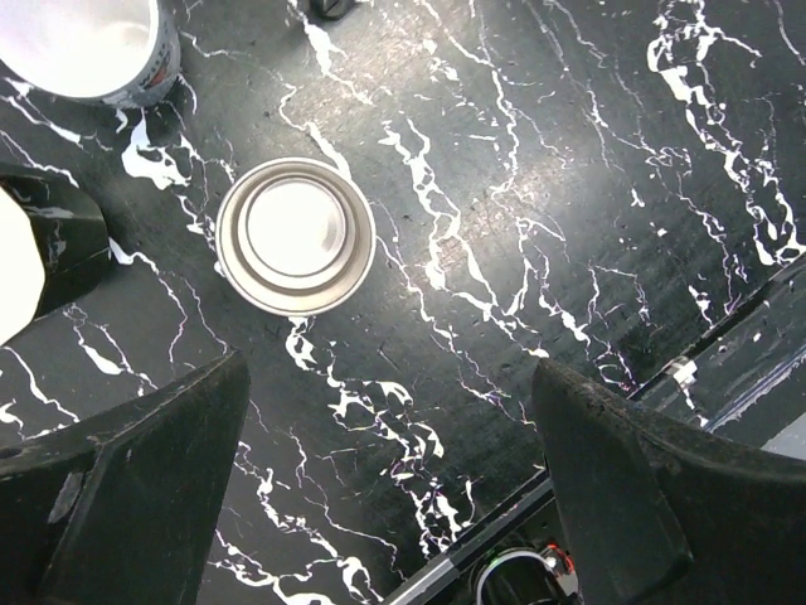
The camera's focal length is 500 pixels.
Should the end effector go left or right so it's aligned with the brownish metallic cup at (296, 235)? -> left
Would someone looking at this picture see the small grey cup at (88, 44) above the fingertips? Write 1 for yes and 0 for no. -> 1
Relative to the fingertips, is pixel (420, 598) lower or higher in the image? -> lower
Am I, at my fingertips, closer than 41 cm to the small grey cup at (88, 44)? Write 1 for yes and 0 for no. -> 1
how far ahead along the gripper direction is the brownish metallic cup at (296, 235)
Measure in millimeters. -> 157
